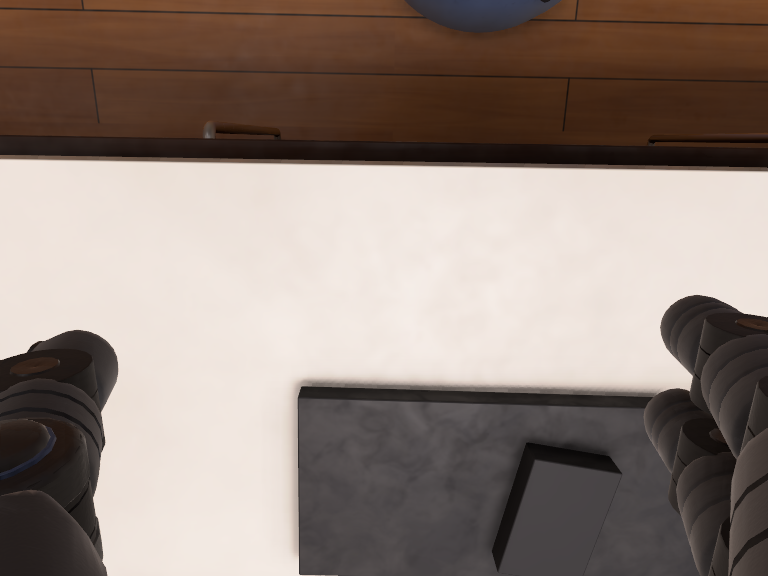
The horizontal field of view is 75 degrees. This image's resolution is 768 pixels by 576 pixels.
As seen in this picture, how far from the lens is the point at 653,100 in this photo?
1295 mm

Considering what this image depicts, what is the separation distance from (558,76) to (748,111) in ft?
1.674

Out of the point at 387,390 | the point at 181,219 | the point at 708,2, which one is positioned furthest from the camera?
the point at 708,2

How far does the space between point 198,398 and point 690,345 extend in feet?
1.594

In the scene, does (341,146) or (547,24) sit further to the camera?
(547,24)

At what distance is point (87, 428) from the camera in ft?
0.350

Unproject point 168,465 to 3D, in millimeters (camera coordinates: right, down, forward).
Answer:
(-232, 191, 543)

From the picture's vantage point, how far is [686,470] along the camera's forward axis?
124 millimetres

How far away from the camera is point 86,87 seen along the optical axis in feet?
4.162

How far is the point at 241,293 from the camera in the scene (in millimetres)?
489

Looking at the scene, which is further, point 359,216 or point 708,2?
point 708,2

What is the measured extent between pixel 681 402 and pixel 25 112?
1588 mm

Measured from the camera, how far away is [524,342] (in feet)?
1.666

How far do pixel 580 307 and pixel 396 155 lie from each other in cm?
24.4

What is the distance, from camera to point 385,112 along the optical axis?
1.295 m

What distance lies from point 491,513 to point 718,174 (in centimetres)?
40.2

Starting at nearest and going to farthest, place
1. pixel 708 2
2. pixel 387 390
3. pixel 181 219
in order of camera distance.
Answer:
pixel 181 219
pixel 387 390
pixel 708 2

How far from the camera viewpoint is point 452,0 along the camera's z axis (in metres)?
1.066

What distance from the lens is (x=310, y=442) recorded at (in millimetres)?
509

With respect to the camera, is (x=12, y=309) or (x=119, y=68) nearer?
(x=12, y=309)

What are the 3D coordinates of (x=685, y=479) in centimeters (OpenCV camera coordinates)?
(7.3, 4.6, 12.2)

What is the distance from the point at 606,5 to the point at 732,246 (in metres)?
1.015

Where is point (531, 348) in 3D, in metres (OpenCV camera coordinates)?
(0.149, 0.061, 0.510)
